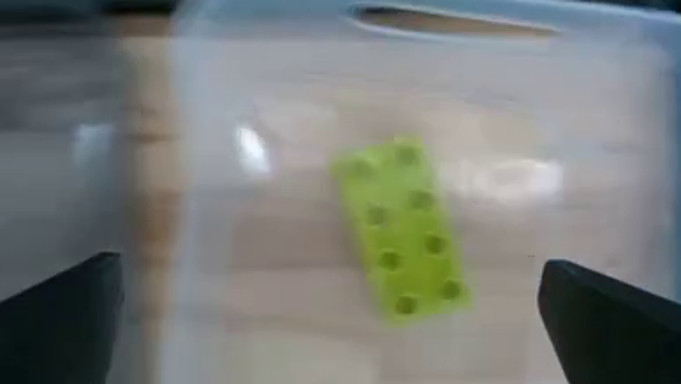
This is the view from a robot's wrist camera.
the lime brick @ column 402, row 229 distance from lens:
8.1 in
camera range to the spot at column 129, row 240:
8.2 in
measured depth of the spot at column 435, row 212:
8.3 in
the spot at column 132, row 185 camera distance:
8.2 in
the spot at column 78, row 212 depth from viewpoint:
8.1 in
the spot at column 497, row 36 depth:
8.5 in
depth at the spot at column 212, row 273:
8.4 in
